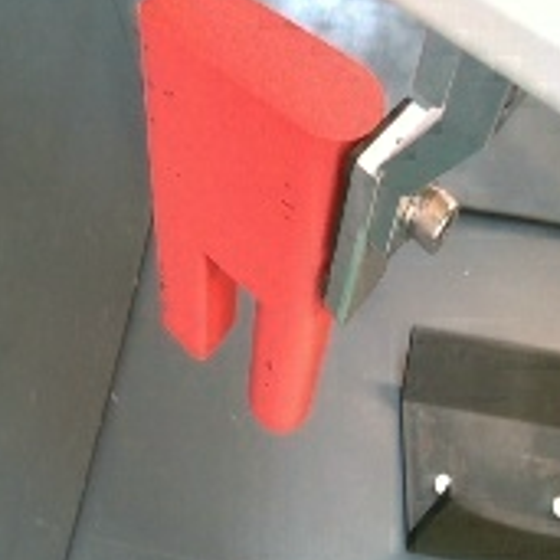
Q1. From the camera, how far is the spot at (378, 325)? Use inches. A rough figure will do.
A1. ~16 inches

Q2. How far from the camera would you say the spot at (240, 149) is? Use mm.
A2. ~134 millimetres

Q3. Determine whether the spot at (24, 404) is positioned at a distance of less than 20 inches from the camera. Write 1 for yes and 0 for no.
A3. 1

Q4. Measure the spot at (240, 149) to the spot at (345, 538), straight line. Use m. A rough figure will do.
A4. ~0.25 metres

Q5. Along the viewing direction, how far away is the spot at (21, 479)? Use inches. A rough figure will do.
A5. ~11 inches

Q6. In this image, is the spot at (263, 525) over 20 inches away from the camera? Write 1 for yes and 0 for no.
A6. 0

